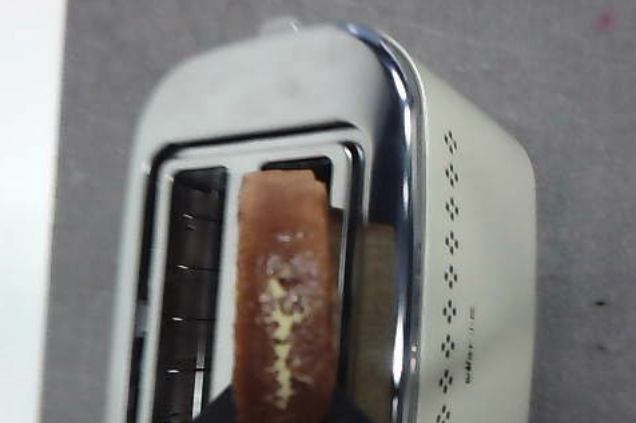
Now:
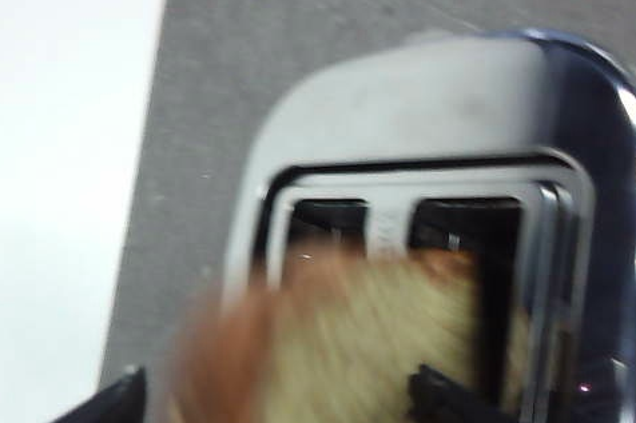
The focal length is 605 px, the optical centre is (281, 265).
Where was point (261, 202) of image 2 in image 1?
[146, 176]
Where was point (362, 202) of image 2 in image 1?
[224, 168]
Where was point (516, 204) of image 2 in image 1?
[328, 161]
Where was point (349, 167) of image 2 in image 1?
[212, 141]
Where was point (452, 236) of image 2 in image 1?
hidden
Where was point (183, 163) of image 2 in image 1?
[101, 140]
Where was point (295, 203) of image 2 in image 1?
[175, 174]
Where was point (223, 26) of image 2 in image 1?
[124, 6]
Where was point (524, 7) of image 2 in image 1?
out of view
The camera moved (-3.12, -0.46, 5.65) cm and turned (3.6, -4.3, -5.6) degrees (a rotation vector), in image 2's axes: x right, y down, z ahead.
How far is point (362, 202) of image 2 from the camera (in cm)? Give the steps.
Match in image 1: (224, 168)
Lens distortion: small
With the camera's turn undone = (224, 168) rotated by (-3.6, 4.3, 5.6) degrees = (278, 204)
Parallax in x = 278 - 362 = -84 px
Pixels from centre = 278 - 281 = -3 px
Depth = (focal length * move right - pixels from centre * move ahead) / parallax = (605 * (-3.12) - (-3) * 5.65) / (-84) = (-1887.6 - (-16.95)) / (-84) = -1870.65 / (-84) = 22.3 cm
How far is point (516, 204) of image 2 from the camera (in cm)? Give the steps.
Match in image 1: (328, 161)
Lens distortion: small
With the camera's turn undone = (328, 161) rotated by (-3.6, 4.3, 5.6) degrees = (381, 206)
Parallax in x = 381 - 516 = -135 px
Pixels from centre = 381 - 281 = 100 px
Depth = (focal length * move right - pixels from centre * move ahead) / parallax = (605 * (-3.12) - 100 * 5.65) / (-135) = (-1887.6 - 565) / (-135) = -2452.6 / (-135) = 18.2 cm
